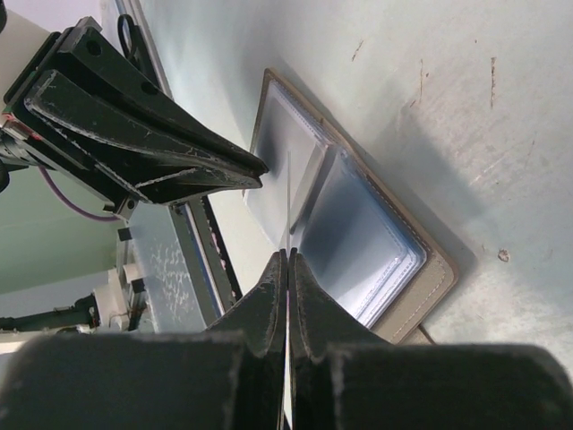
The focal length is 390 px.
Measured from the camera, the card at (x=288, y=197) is 0.225 m away.
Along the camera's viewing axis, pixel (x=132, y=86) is 0.213 m out.
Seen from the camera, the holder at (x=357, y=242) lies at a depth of 0.179 m.
